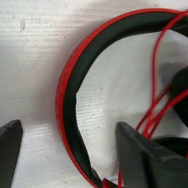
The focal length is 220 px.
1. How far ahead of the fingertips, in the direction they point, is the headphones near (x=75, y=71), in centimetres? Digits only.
4.7
